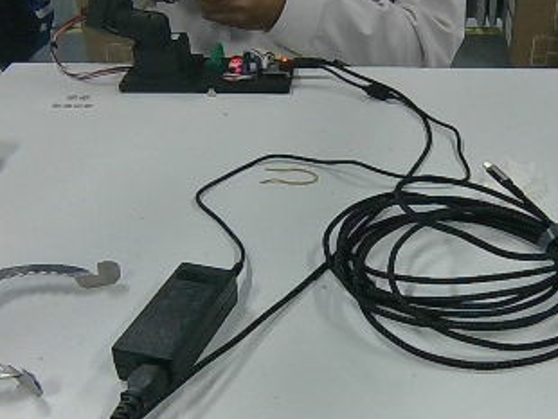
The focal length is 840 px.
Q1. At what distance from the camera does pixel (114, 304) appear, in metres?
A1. about 0.657 metres

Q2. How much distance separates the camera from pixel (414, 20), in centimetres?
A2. about 127.6 centimetres

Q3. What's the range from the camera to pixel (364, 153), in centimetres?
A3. about 84.9 centimetres

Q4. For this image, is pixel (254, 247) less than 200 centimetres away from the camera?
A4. yes

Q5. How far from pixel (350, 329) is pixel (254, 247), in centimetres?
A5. about 13.6 centimetres

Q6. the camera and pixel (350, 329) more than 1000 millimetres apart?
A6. no

